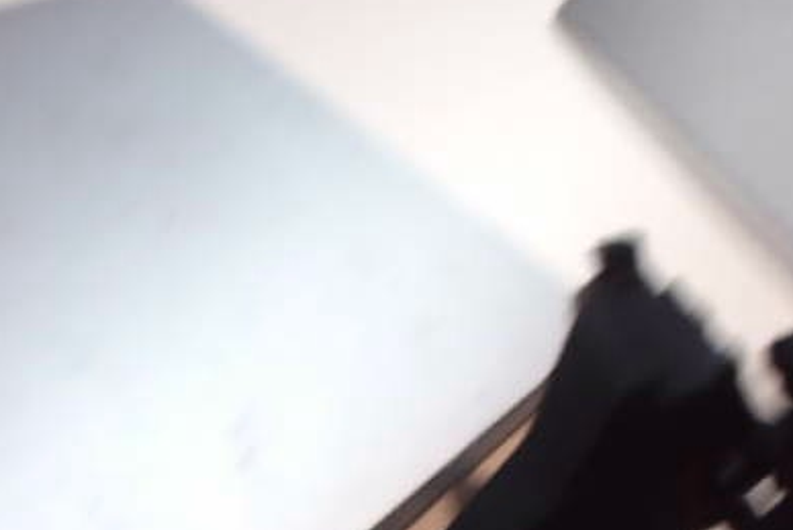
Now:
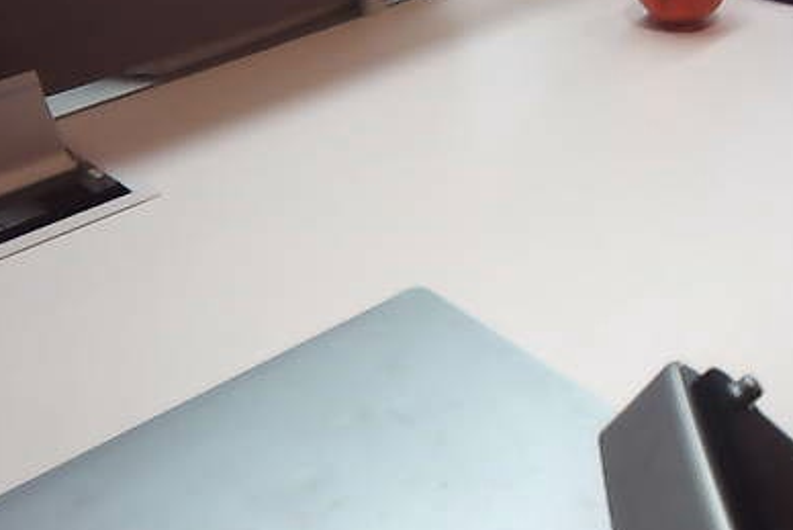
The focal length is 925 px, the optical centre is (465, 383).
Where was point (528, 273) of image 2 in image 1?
out of view
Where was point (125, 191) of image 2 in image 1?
out of view
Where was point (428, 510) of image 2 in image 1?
[143, 247]
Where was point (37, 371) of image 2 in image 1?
out of view
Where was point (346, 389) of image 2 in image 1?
[27, 80]
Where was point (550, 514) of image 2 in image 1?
[315, 266]
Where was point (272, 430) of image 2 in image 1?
out of view
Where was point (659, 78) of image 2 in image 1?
out of view
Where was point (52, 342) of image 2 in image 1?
out of view
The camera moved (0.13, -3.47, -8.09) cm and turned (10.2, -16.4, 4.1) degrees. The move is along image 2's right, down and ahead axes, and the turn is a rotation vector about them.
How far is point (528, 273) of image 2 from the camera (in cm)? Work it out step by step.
Same point in image 1: out of view, so can't triangulate
Depth by eye ≈ 51.2 cm
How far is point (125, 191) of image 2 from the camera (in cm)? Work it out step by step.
Same point in image 1: out of view, so can't triangulate
Depth by eye ≈ 59.6 cm
